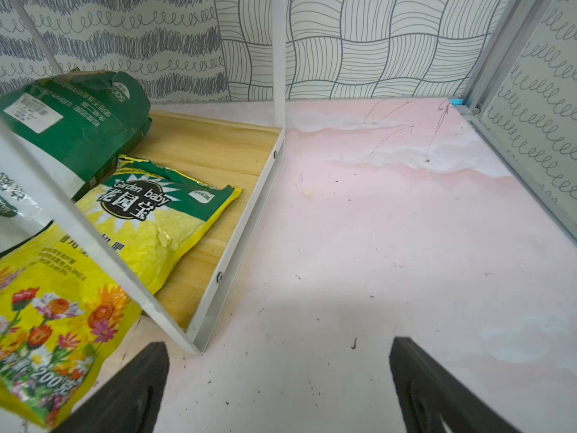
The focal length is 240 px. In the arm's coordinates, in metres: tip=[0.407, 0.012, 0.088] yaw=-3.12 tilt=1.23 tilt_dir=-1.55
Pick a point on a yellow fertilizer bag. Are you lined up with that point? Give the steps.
Yellow fertilizer bag: at (29, 327)
Where the gripper would land if it went straight down: (279, 391)
Error right in the image ≈ -0.110 m
Error up in the image ≈ 0.010 m
Image right, in the arm's axes = (cos(yaw), sin(yaw)) = (cos(-3.12), sin(-3.12)) = (-1.000, -0.022)
Image up, in the arm's axes = (-sin(yaw), cos(yaw)) = (0.022, -1.000)
Move = error right × image right + error up × image up = -0.110 × (-1.000, -0.022) + 0.010 × (0.022, -1.000) = (0.110, -0.008) m
Target = tip + move = (0.407, 0.012) + (0.110, -0.008) = (0.517, 0.004) m
Distance to move = √(0.110² + (-0.008)²) = 0.110 m
Lined up (within 0.02 m)? 0.110 ≥ 0.02, so no
